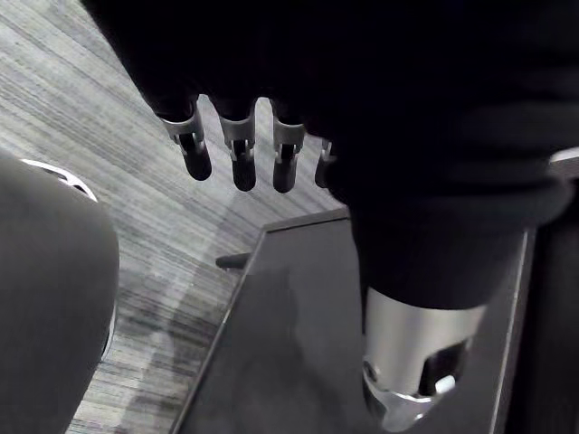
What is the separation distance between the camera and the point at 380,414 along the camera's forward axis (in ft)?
0.275

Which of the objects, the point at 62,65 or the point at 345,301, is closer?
the point at 345,301

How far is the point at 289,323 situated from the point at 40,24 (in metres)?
0.672

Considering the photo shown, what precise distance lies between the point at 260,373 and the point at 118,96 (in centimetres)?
57.6

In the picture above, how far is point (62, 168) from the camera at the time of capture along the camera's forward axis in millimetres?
493

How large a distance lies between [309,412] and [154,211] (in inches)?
19.58

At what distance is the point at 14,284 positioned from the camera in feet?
0.430

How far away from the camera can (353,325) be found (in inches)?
9.60

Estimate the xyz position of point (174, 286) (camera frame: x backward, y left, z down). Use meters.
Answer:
(-0.588, 0.262, 0.131)

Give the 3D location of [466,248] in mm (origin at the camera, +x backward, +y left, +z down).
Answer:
(-52, -33, 4)

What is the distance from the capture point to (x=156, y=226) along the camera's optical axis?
1.884 ft

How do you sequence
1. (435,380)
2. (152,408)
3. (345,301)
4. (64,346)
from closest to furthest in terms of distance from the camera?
(435,380), (64,346), (345,301), (152,408)

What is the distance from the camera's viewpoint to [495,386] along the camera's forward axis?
0.147 metres

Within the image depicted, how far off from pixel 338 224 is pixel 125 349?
49.0cm

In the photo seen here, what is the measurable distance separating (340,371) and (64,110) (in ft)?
2.054

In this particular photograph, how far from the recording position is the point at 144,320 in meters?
0.552

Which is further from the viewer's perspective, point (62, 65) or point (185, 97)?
point (62, 65)

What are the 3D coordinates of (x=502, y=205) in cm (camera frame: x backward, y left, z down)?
(-4.9, -3.7, -0.4)

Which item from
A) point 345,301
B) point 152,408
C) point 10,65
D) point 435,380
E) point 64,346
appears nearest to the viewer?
point 435,380

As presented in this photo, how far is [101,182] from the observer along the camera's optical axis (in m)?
0.524

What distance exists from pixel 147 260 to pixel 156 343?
170 mm

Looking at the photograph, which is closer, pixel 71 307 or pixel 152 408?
pixel 71 307

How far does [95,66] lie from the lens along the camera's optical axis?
1.718 ft
